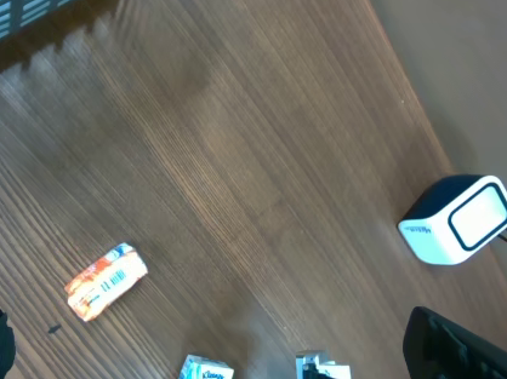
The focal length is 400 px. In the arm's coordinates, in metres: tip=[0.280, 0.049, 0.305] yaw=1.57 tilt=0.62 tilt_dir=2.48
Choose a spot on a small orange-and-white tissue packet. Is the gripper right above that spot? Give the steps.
Small orange-and-white tissue packet: pixel (113, 274)
Spot straight below the gripper: (77, 228)
Gap right in the image ≈ 0.027 m
Gap up in the image ≈ -0.038 m
Image right, in the arm's axes = (cos(yaw), sin(yaw)) = (cos(1.57), sin(1.57)) = (0.001, 1.000)
Image up, in the arm's axes = (-sin(yaw), cos(yaw)) = (-1.000, 0.001)
Move = gap right * image right + gap up * image up = 0.027 * (0.001, 1.000) + (-0.038) * (-1.000, 0.001) = (0.038, 0.027) m
New position = tip + move = (0.280, 0.049) + (0.038, 0.027) = (0.318, 0.076) m
Distance to move = sqrt(0.038^2 + 0.027^2) = 0.047 m
Lined up (within 0.02 m)? 0.047 >= 0.02, so no
